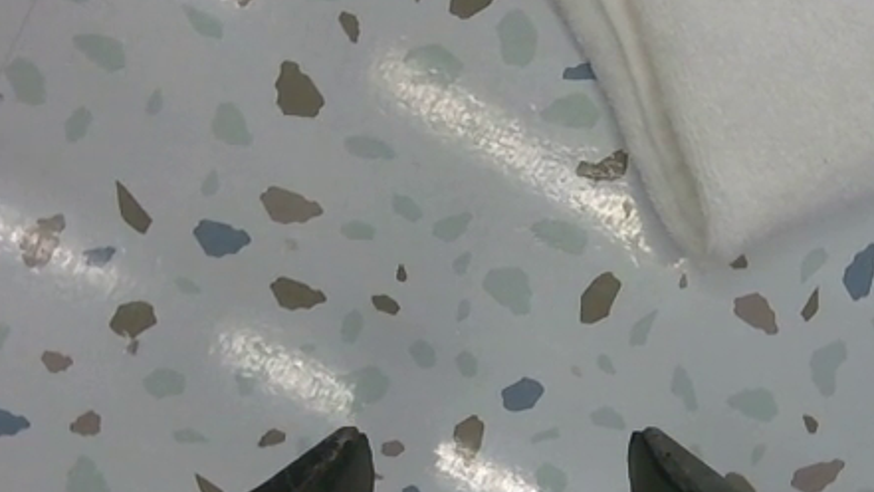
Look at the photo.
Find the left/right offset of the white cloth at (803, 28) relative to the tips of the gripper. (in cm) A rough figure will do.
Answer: I'd say 10 cm right.
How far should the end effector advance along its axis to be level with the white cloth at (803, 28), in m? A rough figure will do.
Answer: The white cloth at (803, 28): 0.15 m.
